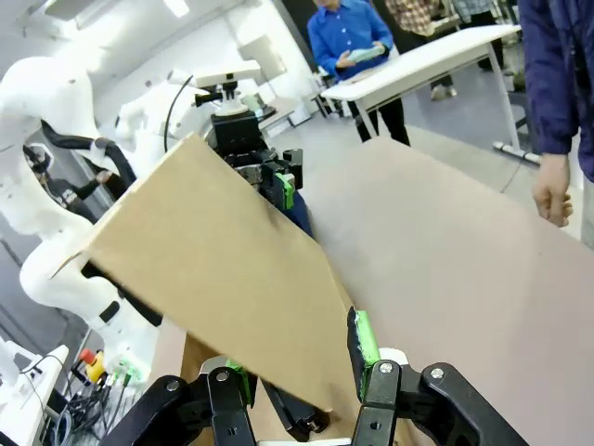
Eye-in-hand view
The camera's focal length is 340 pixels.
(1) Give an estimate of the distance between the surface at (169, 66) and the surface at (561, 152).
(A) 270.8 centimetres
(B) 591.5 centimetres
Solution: (B) 591.5 centimetres
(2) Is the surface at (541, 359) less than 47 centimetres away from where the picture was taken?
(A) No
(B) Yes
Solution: (B) Yes
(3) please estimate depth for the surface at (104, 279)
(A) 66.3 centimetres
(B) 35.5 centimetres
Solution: (A) 66.3 centimetres
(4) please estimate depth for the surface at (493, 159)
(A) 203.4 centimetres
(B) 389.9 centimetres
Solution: (A) 203.4 centimetres
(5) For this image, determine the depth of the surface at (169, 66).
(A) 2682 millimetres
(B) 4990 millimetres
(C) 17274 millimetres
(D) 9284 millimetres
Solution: (B) 4990 millimetres
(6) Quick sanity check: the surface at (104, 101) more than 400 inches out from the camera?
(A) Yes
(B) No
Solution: (B) No
